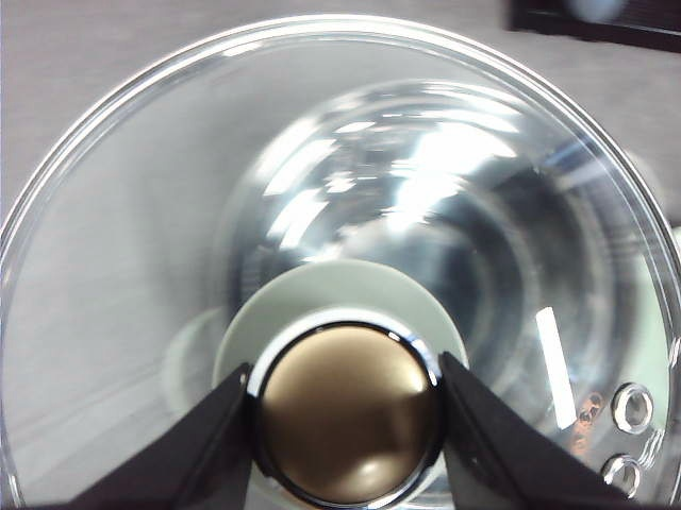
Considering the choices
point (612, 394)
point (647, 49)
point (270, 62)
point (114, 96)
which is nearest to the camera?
point (114, 96)

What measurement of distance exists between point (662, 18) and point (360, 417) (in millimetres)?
556

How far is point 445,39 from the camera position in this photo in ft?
0.538

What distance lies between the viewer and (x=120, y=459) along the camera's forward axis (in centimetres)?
37.0

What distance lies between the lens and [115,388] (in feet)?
1.249

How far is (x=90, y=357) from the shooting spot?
385 millimetres

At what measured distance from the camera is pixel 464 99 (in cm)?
18.0

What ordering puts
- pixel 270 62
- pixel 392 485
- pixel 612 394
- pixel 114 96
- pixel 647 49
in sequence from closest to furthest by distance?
pixel 392 485
pixel 114 96
pixel 612 394
pixel 270 62
pixel 647 49

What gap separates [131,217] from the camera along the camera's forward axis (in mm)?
412

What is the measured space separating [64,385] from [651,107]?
57.6 cm

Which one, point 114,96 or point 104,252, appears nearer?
point 114,96

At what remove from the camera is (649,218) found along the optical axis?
0.169 m

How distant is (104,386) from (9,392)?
7.2cm

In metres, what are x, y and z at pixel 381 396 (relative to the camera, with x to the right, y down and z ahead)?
(0.006, 0.030, 0.103)

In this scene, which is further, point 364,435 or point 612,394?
point 612,394

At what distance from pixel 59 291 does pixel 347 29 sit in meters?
0.347

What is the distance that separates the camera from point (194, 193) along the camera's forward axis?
42.0cm

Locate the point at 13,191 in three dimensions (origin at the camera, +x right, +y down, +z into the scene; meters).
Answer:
(-0.288, -0.053, 0.410)

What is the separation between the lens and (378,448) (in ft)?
0.333

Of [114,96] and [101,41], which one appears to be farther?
[101,41]

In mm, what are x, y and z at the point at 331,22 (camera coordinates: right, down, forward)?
(-8, -77, 161)

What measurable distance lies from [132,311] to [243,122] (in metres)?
0.190

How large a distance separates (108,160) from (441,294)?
30.8cm
